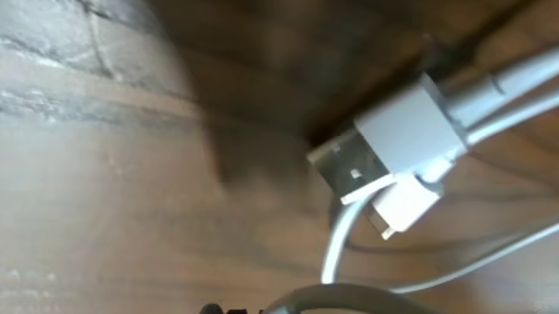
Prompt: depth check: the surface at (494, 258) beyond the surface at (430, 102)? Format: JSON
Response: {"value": true}

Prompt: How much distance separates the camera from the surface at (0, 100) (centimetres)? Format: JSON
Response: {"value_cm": 6.3}

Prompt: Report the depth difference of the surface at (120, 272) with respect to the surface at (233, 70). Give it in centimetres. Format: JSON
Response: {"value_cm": 5.8}

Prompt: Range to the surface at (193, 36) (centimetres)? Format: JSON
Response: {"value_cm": 6.1}

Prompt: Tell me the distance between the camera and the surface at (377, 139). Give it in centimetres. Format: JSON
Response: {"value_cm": 7.9}

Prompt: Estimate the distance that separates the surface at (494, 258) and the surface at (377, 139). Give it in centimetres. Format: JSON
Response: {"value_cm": 14.0}

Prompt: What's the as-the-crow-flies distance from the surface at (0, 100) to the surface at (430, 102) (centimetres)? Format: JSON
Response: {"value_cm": 6.3}

